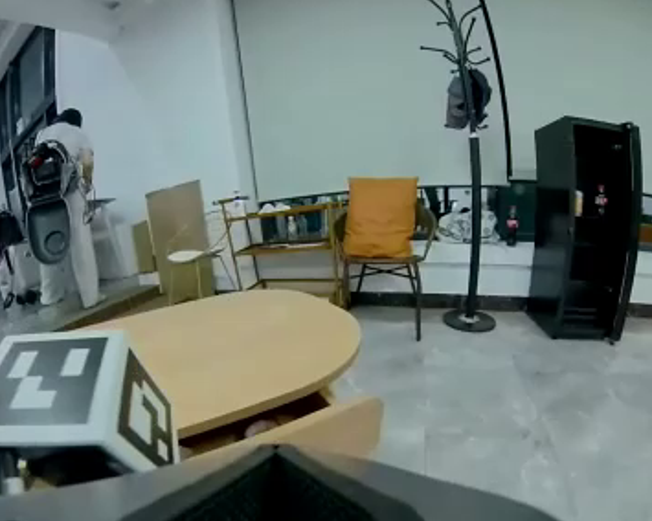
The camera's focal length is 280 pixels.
front-most of the surface at 476,145, the surface at 186,343: the surface at 186,343
sensor-to-surface at 202,169 distance: 6.2ft
depth reading for the coat stand: 4.1ft
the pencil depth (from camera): not found
orange chair in frame: YES
